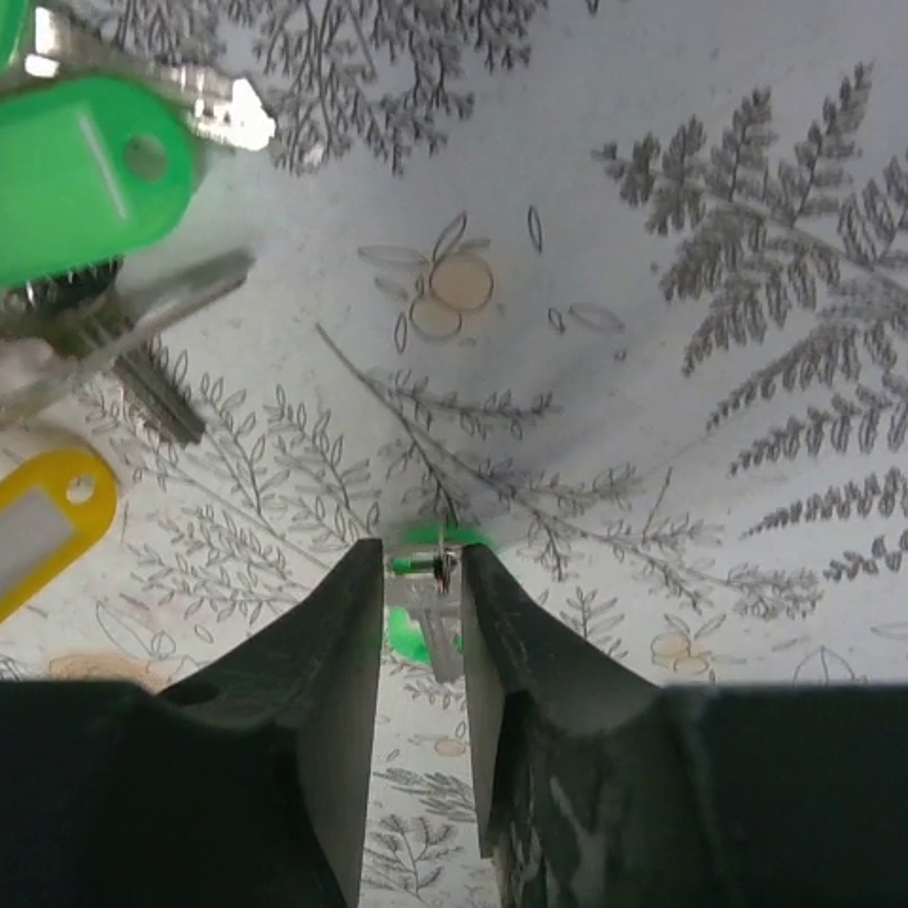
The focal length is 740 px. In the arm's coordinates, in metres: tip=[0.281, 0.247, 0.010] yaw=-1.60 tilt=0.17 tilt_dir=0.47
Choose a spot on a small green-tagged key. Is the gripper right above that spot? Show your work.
Small green-tagged key: pixel (432, 593)
Spot straight below the gripper: (423, 533)
Error right in the image: about 0.001 m
Error up in the image: about -0.016 m
Image right, in the arm's axes = (cos(yaw), sin(yaw)) = (cos(-1.60), sin(-1.60)) = (-0.029, -1.000)
Image up, in the arm's axes = (-sin(yaw), cos(yaw)) = (1.000, -0.029)
Move = error right * image right + error up * image up = 0.001 * (-0.029, -1.000) + (-0.016) * (1.000, -0.029) = (-0.016, -0.001) m
Goal = tip + move = (0.281, 0.247) + (-0.016, -0.001) = (0.265, 0.246) m
Distance to move = sqrt((-0.016)^2 + (-0.001)^2) = 0.016 m
Lined up (within 0.02 m)? 0.016 < 0.02, so yes
